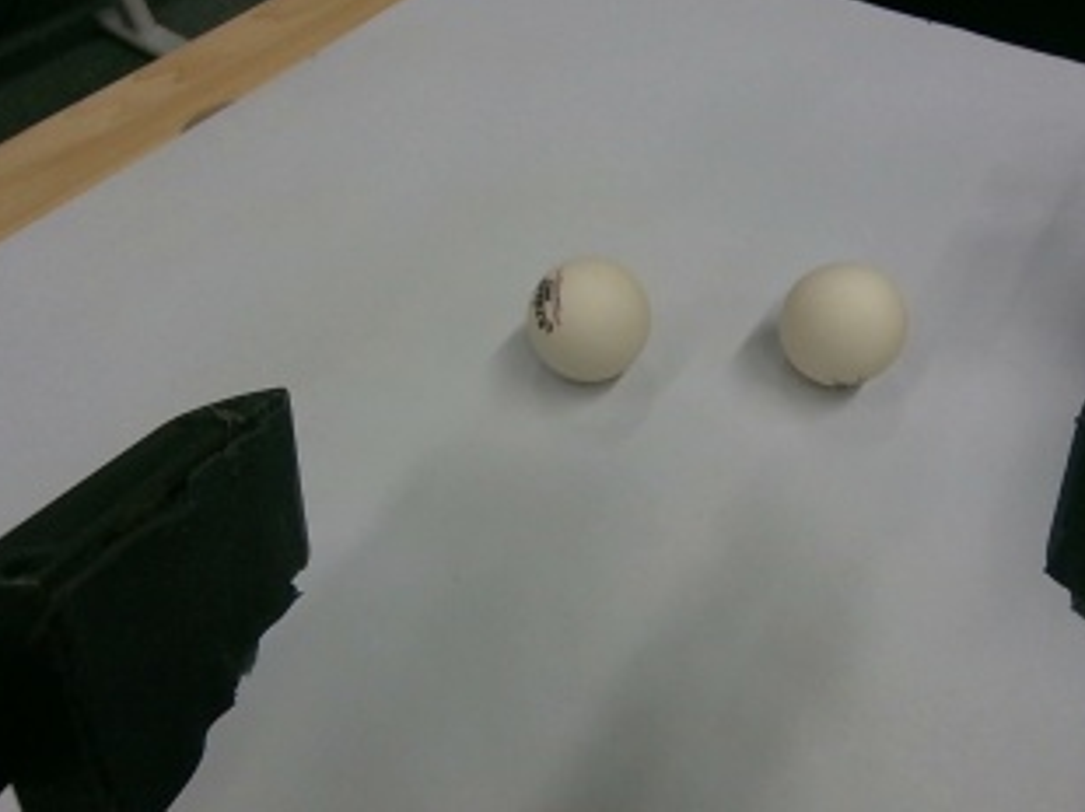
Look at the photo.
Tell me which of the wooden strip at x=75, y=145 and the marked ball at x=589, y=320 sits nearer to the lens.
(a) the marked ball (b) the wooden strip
a
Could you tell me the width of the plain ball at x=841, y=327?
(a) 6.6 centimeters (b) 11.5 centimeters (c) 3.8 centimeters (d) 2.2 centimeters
c
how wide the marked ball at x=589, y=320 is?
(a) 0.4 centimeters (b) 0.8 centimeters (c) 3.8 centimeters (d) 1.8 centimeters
c
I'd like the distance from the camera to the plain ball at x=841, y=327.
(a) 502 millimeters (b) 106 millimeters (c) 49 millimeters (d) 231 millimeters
d
